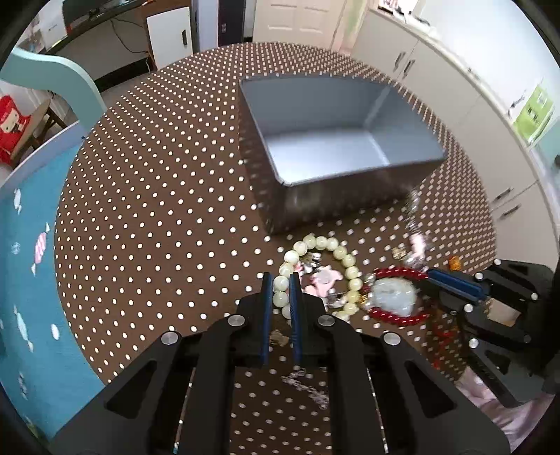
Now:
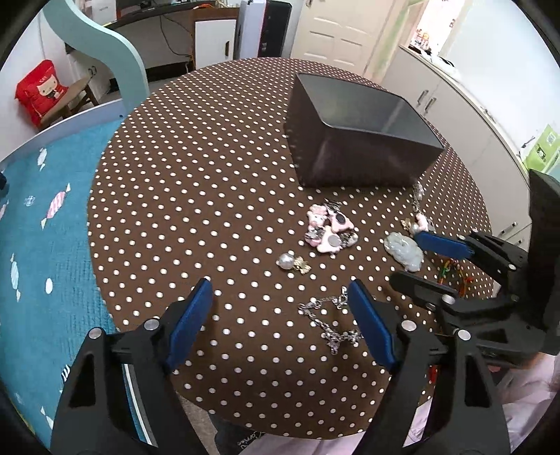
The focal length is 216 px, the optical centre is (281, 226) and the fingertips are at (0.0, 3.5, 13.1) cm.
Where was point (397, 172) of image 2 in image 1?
[386, 186]
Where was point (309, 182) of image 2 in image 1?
[277, 228]
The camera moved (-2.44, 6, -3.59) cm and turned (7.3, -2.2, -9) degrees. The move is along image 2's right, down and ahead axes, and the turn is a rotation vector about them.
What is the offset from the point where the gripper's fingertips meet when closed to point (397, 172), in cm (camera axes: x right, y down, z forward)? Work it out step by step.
Same point in image 1: (386, 186)
Lens distortion: too large to triangulate
Depth ≈ 18.4 cm
Right of the camera ≈ 11.4 cm
Down from the camera ≈ -5.3 cm
From the fingertips = (right, down, depth) − fingertips = (11.4, -5.3, 18.4) − (0.0, 3.5, 13.1) = (11.4, -8.8, 5.3) cm
Would closing now pinch that exact spot? no
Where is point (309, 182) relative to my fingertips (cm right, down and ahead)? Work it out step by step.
Same point in image 1: (277, 228)
Lens distortion: small
Corrected for the turn = (277, 228) rotated by (-7.3, 2.2, 9) degrees = (283, 256)
Disparity in y = 256 − 182 = 74 px
Pixels from centre = 256 − 226 = 30 px
Depth = (focal length × move down − pixels from centre × move ahead) / disparity = (216 × 6 − 30 × (-3.59)) / 74 = (1296 − (-107.7)) / 74 = 1403.7 / 74 = 19.0 cm
Right of the camera ≈ 2.6 cm
Down from the camera ≈ -4.0 cm
From the fingertips = (right, down, depth) − fingertips = (2.6, -4.0, 19.0) − (0.0, 3.5, 13.1) = (2.6, -7.5, 5.9) cm
Would closing now pinch that exact spot? no
